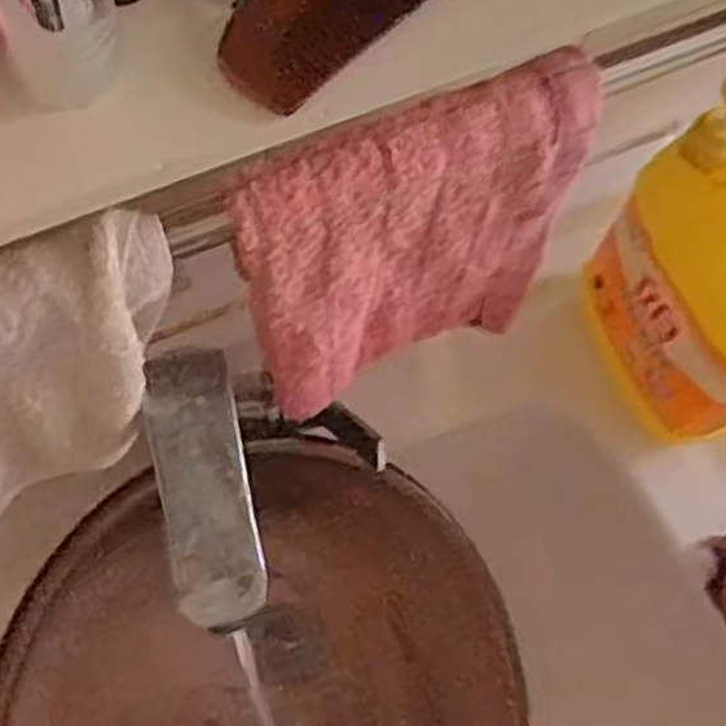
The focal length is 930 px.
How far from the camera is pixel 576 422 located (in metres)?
0.677

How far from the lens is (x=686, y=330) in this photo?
55.9cm

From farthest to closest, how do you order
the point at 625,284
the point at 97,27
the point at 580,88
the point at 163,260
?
1. the point at 625,284
2. the point at 580,88
3. the point at 163,260
4. the point at 97,27

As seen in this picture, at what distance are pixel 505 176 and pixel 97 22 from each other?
0.201 m

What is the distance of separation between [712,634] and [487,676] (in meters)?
0.146

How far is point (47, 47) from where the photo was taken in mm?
269

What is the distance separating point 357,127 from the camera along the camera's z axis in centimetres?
37.3

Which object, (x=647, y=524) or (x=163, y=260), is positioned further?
(x=647, y=524)

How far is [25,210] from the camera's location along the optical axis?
0.909 feet

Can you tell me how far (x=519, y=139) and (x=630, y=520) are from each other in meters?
0.352

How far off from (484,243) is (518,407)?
23.0 cm

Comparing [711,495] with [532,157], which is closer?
[532,157]

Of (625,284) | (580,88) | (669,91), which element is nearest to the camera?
(580,88)

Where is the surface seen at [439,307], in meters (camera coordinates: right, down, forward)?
(0.042, -0.031, 0.517)

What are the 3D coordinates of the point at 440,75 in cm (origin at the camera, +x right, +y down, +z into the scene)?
(2.6, -9.7, 31.2)

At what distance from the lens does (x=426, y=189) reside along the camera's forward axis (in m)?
0.396

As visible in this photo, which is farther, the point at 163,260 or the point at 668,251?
the point at 668,251

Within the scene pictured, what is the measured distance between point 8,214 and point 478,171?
202mm

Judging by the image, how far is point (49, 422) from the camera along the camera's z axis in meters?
0.399

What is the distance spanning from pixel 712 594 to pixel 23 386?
18.16 inches

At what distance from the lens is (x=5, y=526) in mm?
641

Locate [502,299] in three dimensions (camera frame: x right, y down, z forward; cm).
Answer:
(7.8, -3.6, 53.1)

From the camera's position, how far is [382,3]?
310mm
